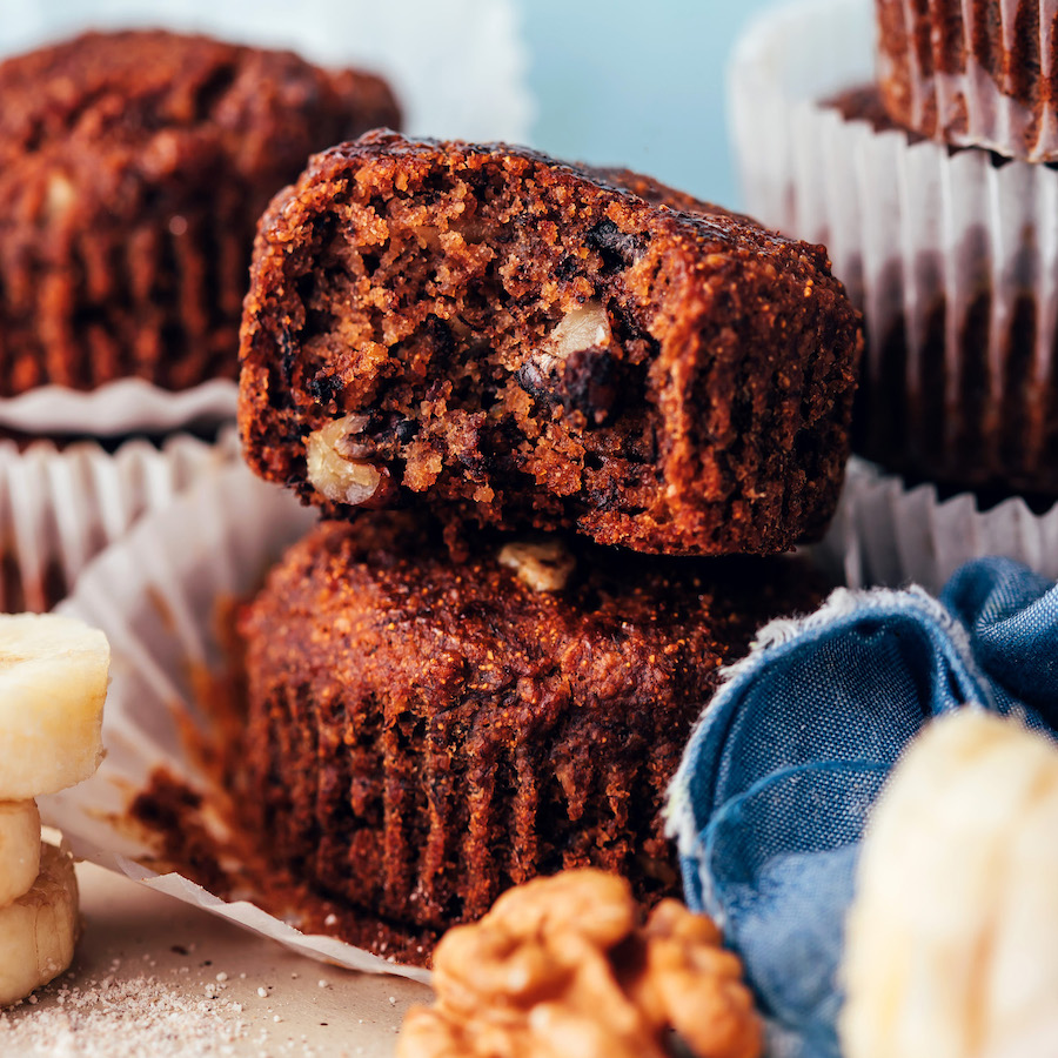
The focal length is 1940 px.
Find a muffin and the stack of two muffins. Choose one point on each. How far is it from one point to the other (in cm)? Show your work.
Muffin: pixel (541, 354), depth ≈ 20.0 cm
Stack of two muffins: pixel (516, 509), depth ≈ 20.8 cm
Difference across the image ≈ 1.6 cm
Depth difference = 20.8 - 20.0 = 0.8 cm
Distance = √(difference across the image² + depth difference²) = √(1.6² + 0.8²) = 1.8 cm
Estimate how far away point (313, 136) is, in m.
0.28
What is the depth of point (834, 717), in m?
0.20
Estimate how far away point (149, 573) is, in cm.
26.5
